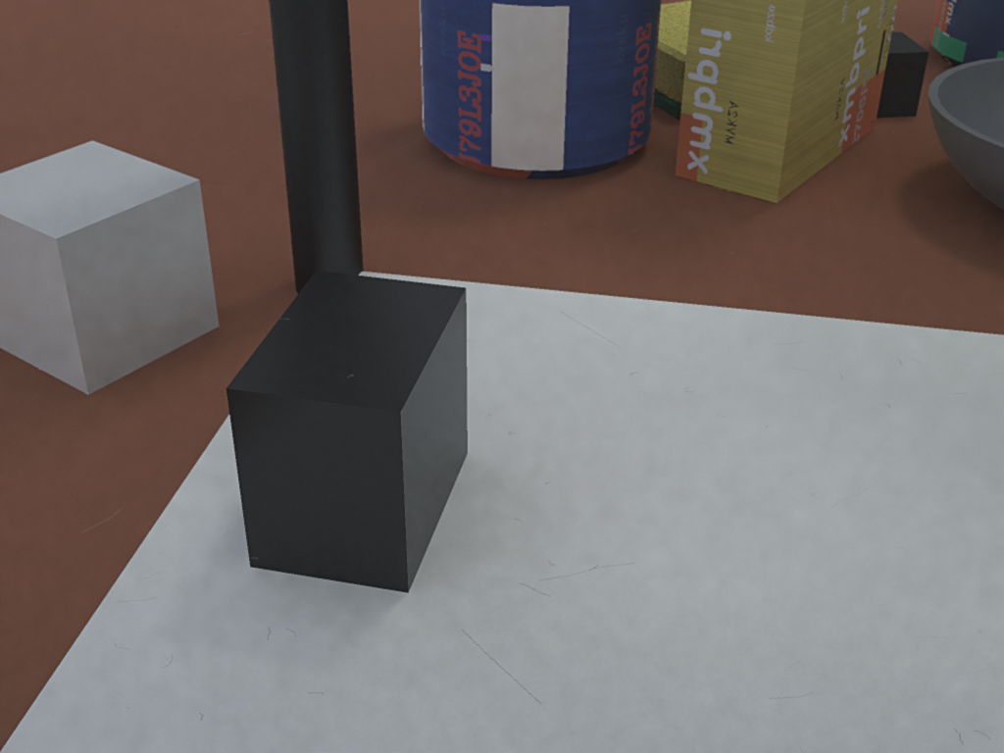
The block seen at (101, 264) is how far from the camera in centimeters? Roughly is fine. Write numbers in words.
thirty-one centimetres
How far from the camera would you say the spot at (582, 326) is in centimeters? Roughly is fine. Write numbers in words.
thirty-four centimetres
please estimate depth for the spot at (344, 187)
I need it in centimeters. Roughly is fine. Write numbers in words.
thirty-four centimetres
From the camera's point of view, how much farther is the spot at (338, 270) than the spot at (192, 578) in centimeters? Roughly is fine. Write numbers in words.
eleven centimetres
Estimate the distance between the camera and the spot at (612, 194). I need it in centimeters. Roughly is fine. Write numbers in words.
forty-three centimetres
